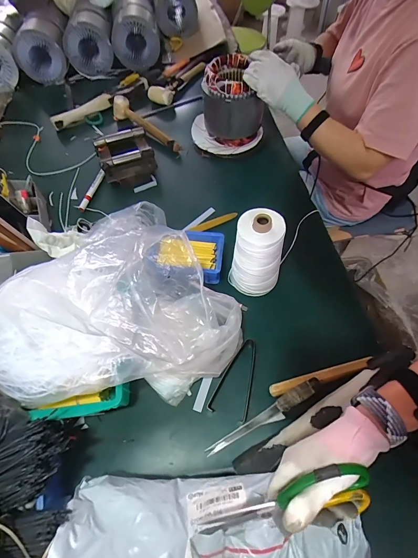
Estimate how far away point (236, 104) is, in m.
0.705
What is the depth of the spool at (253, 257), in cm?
56.9
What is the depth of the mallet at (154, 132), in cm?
88.4
